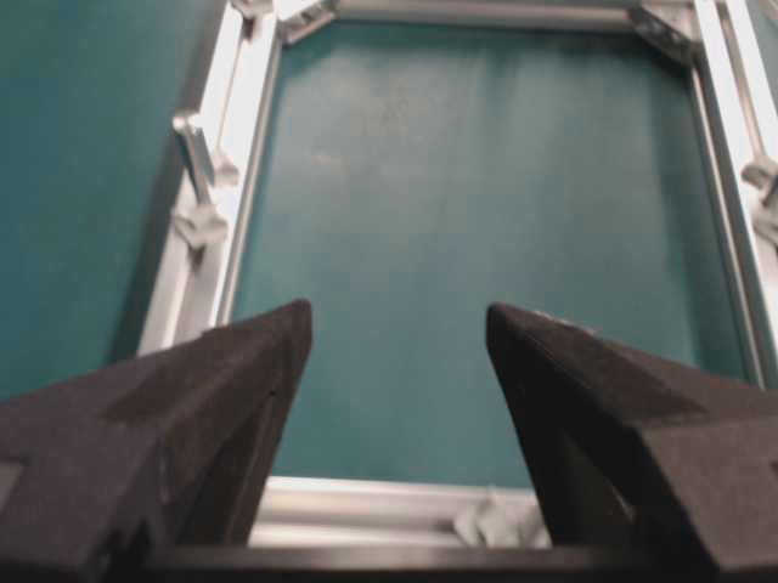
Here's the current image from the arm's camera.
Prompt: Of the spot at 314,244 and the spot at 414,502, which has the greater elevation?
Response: The spot at 414,502

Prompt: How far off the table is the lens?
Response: Approximately 0.319 m

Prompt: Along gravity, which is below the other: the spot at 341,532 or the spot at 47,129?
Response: The spot at 47,129

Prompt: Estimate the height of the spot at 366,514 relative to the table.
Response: Approximately 0.026 m

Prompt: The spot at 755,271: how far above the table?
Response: Approximately 0.023 m

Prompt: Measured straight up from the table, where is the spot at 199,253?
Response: Approximately 0.020 m

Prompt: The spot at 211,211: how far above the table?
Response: Approximately 0.031 m

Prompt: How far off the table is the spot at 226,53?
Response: Approximately 0.020 m

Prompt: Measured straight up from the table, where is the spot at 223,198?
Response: Approximately 0.027 m

